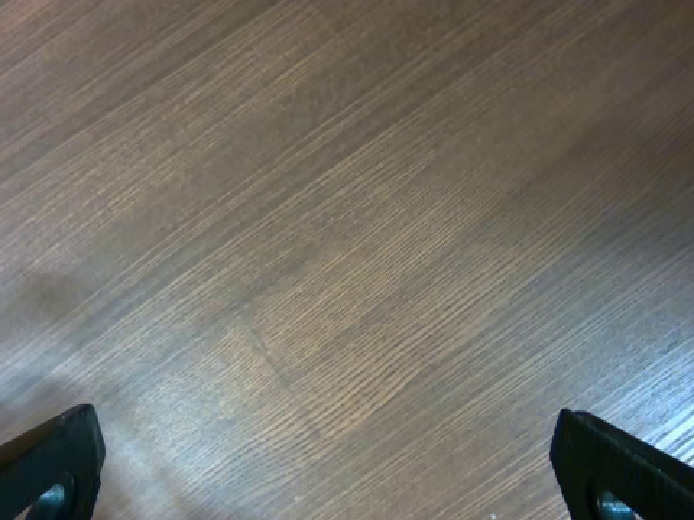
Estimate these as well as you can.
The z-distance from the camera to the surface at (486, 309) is 29.9cm.
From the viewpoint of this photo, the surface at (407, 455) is 29.2cm away.
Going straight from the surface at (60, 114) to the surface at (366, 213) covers 22.7cm.
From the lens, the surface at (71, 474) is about 8.2cm away.
